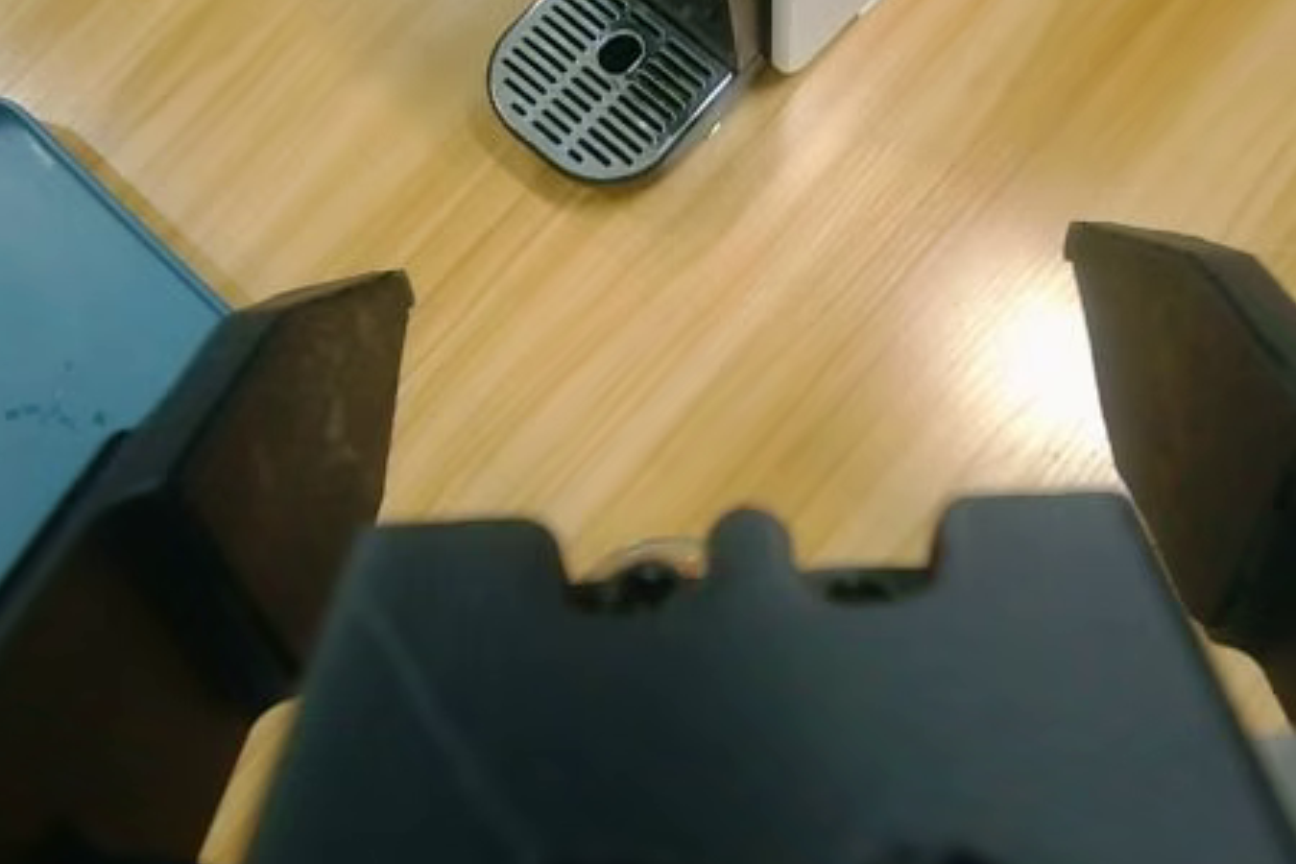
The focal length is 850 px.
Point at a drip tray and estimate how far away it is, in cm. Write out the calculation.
Location: (600, 84)
Edges: (522, 21), (681, 146)
Size in the image = √((681 − 522)² + (146 − 21)²) = 202 px
Real size ≈ 8.3 cm
Depth = focal length × real size ÷ size in the image = 850 × 8.3 ÷ 202 = 34.9 cm
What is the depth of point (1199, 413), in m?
0.094
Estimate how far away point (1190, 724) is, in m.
0.047
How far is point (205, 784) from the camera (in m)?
0.080
